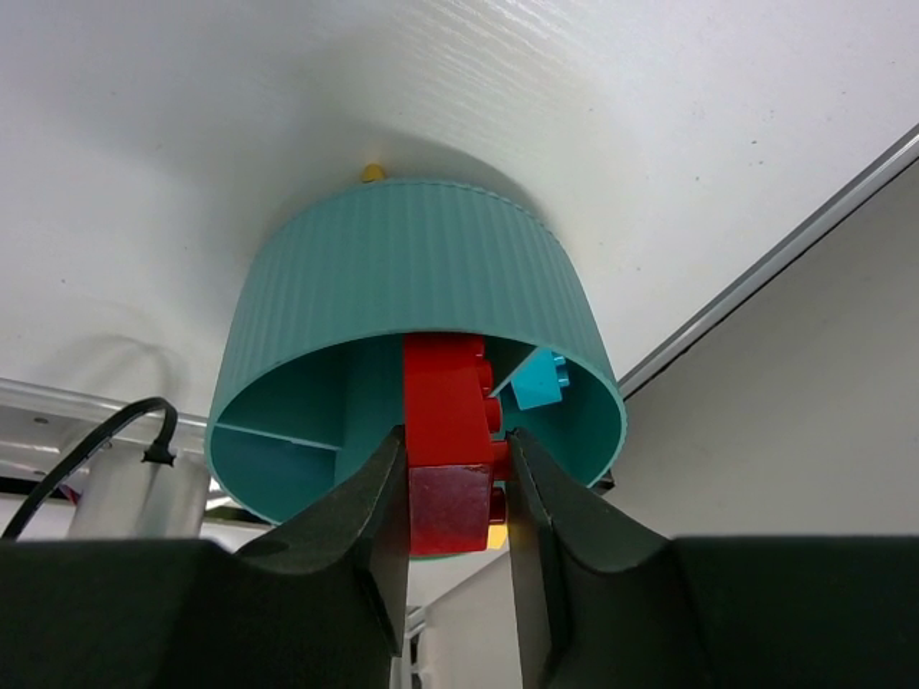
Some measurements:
Input: In the photo, does the round teal dish @ <402, 259> sit to the right or to the left of the fingertips?
Output: Left.
Input: If the robot picked up the round teal dish @ <402, 259> and carried it over to the red plastic brick @ <445, 388>, would it move up or down in the image?
Output: Down.
Input: If the gripper moves 2 cm forward, will its fingertips overshoot the round teal dish @ <402, 259>? (Y/N)
Output: N.
